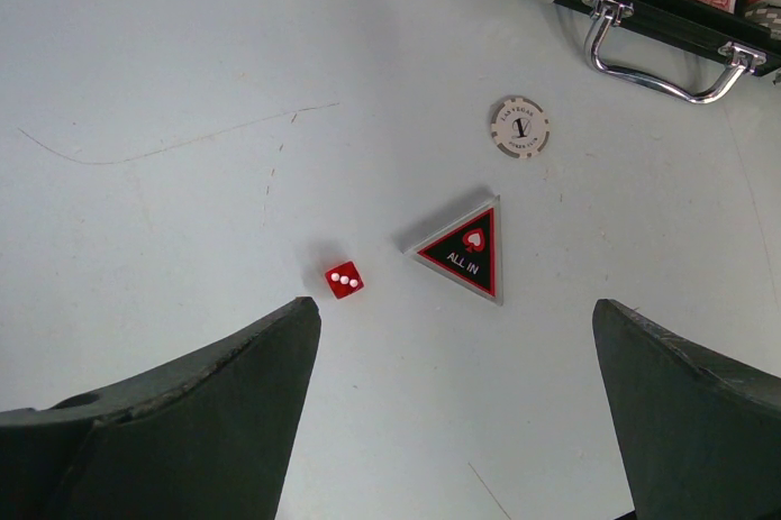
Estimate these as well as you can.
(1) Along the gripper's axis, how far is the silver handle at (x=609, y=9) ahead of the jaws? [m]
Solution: around 0.230 metres
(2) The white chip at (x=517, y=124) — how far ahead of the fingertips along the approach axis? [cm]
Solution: around 18.5 centimetres
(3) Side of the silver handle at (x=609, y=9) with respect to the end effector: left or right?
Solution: right
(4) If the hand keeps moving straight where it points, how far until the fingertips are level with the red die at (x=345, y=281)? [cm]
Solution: around 8.0 centimetres
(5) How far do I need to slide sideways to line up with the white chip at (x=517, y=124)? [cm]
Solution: 4.1 centimetres right
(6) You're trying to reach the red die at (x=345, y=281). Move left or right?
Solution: left
